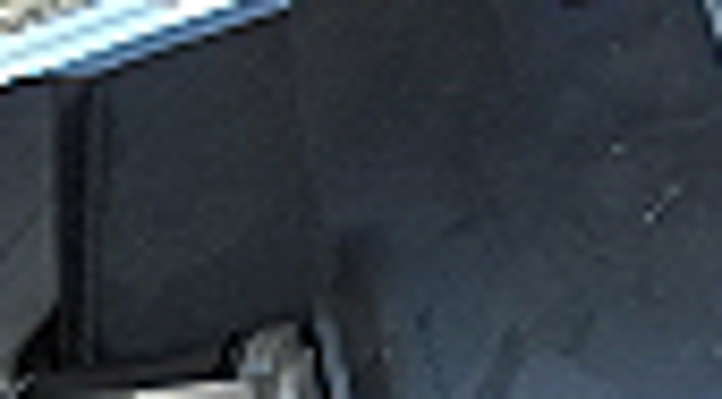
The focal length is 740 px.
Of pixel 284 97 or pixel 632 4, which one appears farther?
pixel 284 97

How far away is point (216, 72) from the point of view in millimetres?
546

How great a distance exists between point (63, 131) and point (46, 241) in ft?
0.29

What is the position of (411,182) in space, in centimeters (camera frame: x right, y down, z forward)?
(2.8, -0.9, 43.4)

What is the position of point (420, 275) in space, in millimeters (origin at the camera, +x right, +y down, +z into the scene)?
(32, 43, 414)

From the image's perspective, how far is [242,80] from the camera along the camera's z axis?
536 mm

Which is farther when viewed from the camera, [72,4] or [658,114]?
[72,4]

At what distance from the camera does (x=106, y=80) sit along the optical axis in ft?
1.88

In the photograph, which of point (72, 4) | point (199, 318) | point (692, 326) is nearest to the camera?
point (692, 326)

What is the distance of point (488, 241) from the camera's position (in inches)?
16.22

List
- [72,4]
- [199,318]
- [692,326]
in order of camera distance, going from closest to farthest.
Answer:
[692,326], [199,318], [72,4]

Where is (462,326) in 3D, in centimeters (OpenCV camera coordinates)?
(5.3, 6.8, 40.0)

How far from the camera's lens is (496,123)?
432 mm

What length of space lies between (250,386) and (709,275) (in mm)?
229

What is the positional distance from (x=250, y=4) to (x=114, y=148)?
0.26 m

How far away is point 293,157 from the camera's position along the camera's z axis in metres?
0.49

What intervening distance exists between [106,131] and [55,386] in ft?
0.79

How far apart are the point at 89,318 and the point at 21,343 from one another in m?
0.05

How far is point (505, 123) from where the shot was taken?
43.1 centimetres

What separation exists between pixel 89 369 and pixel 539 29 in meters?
0.31

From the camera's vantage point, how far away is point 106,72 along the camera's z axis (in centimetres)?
57.6

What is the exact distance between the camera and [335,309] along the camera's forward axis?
0.42 m
